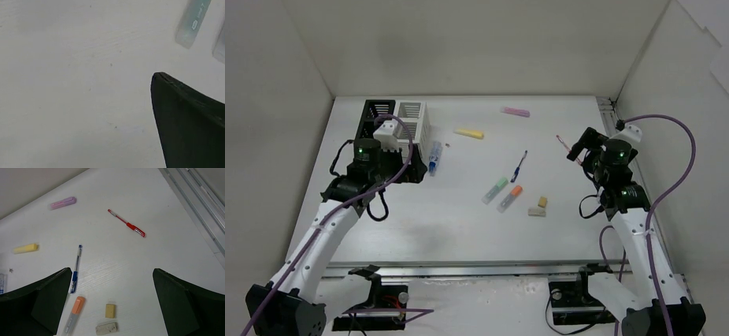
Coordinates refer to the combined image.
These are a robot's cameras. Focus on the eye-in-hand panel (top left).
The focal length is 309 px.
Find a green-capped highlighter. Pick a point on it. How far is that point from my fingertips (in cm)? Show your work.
Where the fingertips would meet: pixel (56, 76), depth ≈ 14.9 cm
Green-capped highlighter: pixel (198, 5), depth ≈ 40.1 cm
Forward = object depth - fingertip depth = 40.1 - 14.9 = 25.2 cm
Right of the fingertips ≈ 17.6 cm
Down from the fingertips ≈ -6.5 cm
Distance = √(forward² + right² + down²) = √(25.2² + 17.6² + (-6.5)²) = 31.4 cm
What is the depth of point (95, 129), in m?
0.355
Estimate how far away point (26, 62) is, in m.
0.346
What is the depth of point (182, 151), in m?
0.108
